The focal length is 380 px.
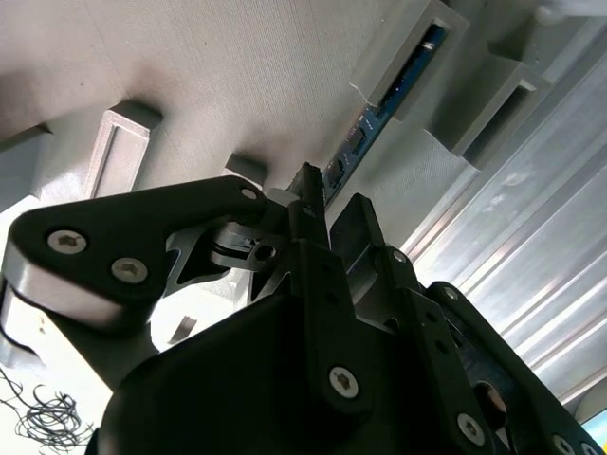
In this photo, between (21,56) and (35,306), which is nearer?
(35,306)

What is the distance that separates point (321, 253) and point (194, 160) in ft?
0.281

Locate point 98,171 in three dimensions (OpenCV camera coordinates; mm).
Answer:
(-82, -21, 149)

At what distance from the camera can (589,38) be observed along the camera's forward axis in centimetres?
13.8

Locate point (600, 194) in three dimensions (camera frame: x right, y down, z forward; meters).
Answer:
(0.138, -0.014, 0.172)

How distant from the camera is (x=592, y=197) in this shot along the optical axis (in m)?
0.173

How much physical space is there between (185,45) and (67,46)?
0.142ft

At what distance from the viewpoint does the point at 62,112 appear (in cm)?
14.8

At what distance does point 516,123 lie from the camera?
12.8 centimetres

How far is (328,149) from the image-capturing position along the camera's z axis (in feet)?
0.510

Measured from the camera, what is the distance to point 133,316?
68 mm

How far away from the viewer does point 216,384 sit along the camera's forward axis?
62mm

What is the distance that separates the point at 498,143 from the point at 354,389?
10.6 cm

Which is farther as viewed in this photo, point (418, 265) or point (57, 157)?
point (418, 265)

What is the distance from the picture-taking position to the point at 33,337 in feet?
0.226

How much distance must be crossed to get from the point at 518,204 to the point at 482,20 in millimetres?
85

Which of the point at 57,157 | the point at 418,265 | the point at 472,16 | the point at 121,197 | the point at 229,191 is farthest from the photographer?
the point at 418,265

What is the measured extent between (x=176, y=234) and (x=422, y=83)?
0.089m

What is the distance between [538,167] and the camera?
165mm

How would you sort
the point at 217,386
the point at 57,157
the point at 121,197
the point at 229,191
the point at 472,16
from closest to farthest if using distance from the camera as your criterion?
the point at 217,386 → the point at 121,197 → the point at 229,191 → the point at 472,16 → the point at 57,157

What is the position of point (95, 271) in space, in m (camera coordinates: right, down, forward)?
(-0.038, 0.009, 0.068)

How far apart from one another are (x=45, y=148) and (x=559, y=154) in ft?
0.718

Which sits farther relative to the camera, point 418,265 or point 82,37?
point 418,265
